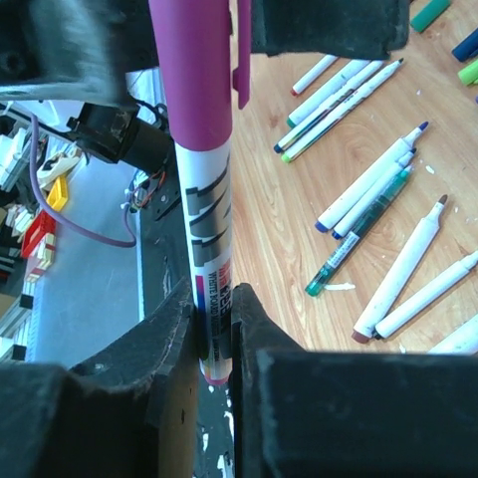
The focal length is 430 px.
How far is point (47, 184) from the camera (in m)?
1.004
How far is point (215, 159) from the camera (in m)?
0.081
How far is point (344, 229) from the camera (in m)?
0.325
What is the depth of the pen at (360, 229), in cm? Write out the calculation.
True span ≈ 11.9 cm
Opposite edges: (309, 293), (411, 166)
Span in pixels = √((411 - 309)² + (293 - 166)²) = 163 px
Distance from the camera = focal length · true span / span in pixels = 430 · 11.9 / 163 = 31.4 cm
